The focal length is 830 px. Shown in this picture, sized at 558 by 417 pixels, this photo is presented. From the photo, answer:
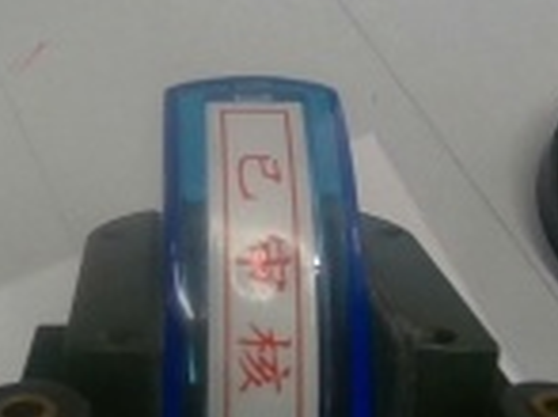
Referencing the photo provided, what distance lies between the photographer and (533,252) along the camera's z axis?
0.646 feet

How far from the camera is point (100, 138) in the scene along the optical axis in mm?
207

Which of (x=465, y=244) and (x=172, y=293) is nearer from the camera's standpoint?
(x=172, y=293)

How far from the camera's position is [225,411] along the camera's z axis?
86mm

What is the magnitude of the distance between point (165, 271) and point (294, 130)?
0.022 metres

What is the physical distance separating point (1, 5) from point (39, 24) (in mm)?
14

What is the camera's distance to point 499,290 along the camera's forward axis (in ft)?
0.631

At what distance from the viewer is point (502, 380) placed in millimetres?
79

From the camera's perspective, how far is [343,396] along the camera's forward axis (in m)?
0.088

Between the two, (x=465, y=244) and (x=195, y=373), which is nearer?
(x=195, y=373)

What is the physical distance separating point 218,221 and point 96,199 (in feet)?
0.380

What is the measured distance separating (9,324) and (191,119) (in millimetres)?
108

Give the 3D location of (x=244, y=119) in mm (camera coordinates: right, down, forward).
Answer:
(-4, -10, 95)

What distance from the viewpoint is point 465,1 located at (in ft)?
0.755

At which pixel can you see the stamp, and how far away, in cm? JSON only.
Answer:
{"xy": [260, 324], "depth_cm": 8.7}

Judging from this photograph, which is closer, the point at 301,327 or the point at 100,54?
the point at 301,327

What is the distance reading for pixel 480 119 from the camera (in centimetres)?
21.3

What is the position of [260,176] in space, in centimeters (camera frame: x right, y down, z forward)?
(-0.2, -0.4, 9.2)
